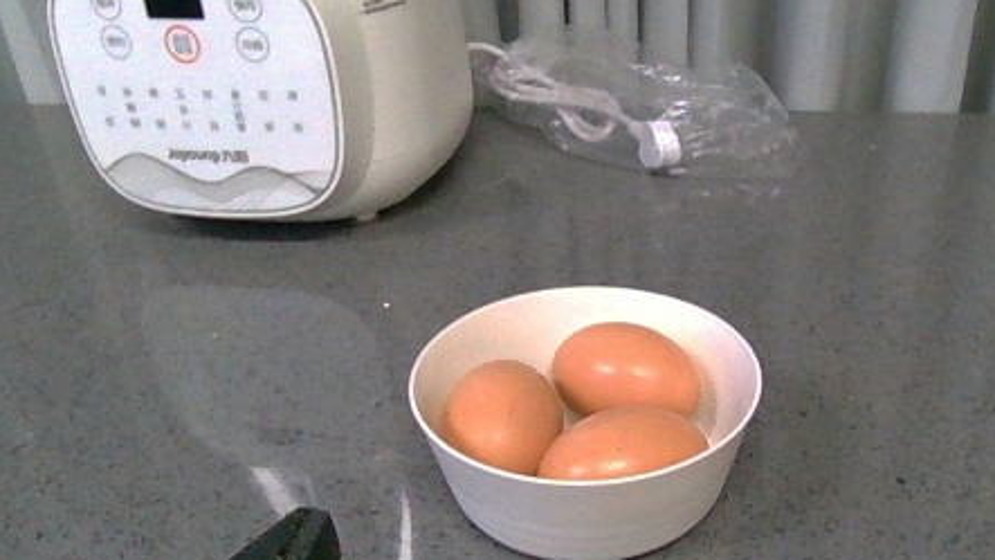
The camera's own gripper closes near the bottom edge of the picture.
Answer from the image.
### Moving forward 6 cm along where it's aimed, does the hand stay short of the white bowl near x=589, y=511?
Yes.

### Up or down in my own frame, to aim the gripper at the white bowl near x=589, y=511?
Shift down.

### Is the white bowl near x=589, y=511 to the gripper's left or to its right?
Looks like left.

